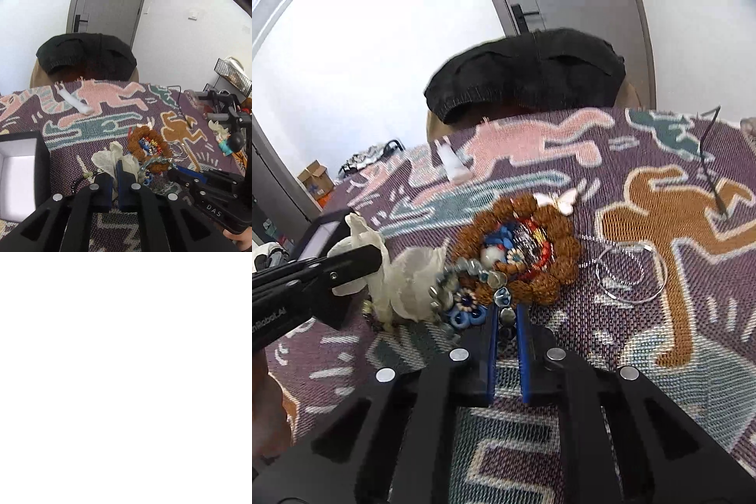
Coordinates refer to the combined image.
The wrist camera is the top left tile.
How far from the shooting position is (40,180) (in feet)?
0.307

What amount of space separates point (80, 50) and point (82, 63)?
0.064 m

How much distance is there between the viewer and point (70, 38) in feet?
1.214

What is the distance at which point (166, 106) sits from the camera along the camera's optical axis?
0.370 meters

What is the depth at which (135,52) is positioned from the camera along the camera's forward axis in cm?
139.8

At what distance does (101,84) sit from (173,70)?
2.987 feet

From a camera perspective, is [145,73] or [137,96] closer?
[137,96]

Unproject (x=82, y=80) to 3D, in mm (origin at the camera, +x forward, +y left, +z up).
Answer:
(318, 126, 137)

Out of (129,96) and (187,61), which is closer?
(129,96)

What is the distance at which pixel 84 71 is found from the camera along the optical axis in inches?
18.41

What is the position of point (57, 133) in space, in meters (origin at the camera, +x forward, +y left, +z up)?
(0.198, 0.129, -0.013)

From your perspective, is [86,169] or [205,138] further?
[205,138]

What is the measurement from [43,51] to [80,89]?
0.936 feet

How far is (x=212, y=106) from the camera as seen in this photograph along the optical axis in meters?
0.421

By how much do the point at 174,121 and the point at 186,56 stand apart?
2.784ft

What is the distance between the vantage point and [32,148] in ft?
0.445

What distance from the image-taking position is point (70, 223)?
3.9 cm
